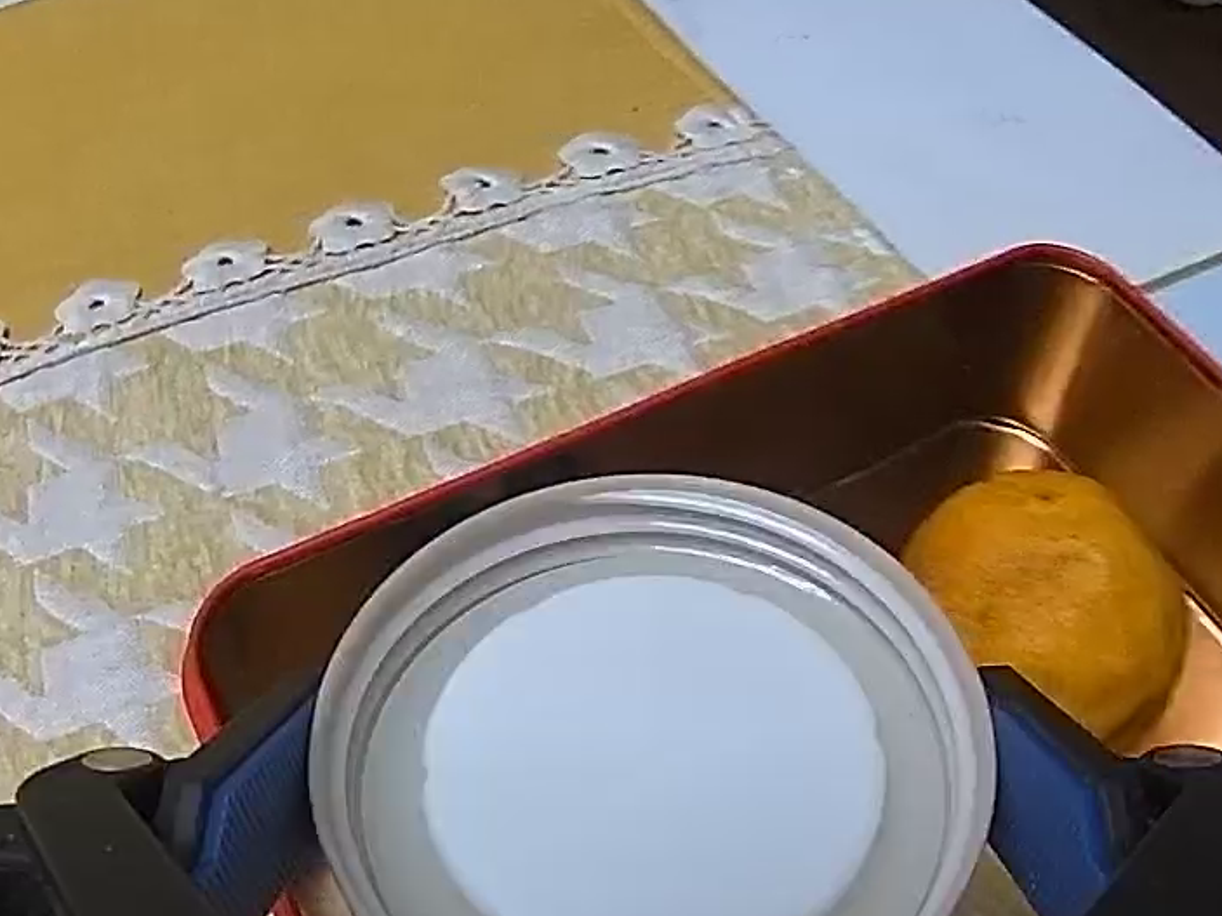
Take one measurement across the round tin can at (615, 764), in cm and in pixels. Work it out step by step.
Actual size ≈ 7.2 cm
Endpoints: (310, 764), (993, 764)
Size in pixels = 993 - 310 = 683 px
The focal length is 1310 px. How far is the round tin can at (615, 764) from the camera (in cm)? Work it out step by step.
Distance from the camera = focal length * actual size / size in pixels = 1310 * 7.2 / 683 = 13.8 cm
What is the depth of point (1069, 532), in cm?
20.1
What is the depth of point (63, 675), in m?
0.238
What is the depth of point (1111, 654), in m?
0.193
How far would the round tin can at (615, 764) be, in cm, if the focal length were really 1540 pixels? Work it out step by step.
Distance from the camera = focal length * actual size / size in pixels = 1540 * 7.2 / 683 = 16.2 cm
